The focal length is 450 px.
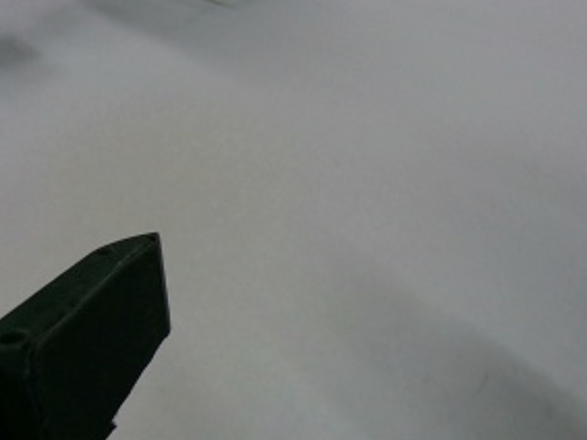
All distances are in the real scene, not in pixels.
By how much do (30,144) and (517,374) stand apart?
29.9cm

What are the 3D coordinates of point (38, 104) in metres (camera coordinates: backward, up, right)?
(-0.329, 0.079, -0.174)

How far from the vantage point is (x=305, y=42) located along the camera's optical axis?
283 mm

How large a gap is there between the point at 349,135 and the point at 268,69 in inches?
3.47

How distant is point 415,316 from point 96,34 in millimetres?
360

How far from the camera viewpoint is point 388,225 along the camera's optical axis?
17.6 cm

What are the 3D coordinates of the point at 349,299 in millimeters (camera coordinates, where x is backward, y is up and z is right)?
(-161, -29, 20)

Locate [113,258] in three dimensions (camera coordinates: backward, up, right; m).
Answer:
(-0.083, -0.007, -0.031)

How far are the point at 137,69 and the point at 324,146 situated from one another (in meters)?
0.175

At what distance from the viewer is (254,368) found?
155mm

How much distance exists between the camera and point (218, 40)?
0.319 metres

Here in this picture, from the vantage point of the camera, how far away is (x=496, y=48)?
22.7cm

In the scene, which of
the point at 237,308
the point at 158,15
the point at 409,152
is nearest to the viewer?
the point at 237,308

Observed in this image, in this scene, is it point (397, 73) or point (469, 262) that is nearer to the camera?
point (469, 262)

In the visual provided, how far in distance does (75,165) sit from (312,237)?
6.25 inches

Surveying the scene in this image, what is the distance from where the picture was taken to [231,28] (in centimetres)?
32.6

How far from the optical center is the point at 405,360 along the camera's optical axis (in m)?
0.141

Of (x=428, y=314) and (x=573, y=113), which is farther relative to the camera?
(x=573, y=113)

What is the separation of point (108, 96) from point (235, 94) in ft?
0.316

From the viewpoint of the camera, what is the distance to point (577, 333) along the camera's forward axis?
5.08 inches

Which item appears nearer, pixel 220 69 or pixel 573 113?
pixel 573 113

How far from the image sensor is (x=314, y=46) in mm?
278

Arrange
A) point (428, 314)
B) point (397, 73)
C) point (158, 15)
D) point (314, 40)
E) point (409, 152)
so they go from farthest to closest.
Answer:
1. point (158, 15)
2. point (314, 40)
3. point (397, 73)
4. point (409, 152)
5. point (428, 314)
